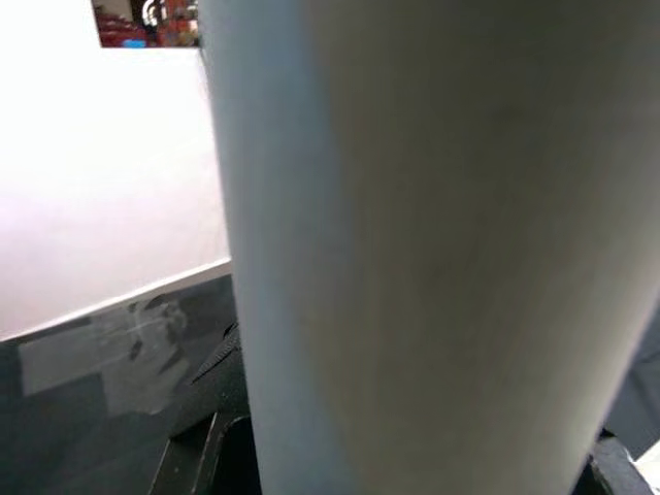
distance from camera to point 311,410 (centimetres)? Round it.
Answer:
6 cm
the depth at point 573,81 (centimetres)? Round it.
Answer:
4 cm
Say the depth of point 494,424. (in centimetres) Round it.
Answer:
5 cm
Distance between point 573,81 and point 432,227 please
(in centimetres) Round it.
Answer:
2 cm
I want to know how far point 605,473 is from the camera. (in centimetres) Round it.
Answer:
6 cm
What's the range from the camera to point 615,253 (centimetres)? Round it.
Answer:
5 cm
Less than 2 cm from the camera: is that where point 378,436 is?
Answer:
No
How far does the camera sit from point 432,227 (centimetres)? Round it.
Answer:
4 cm
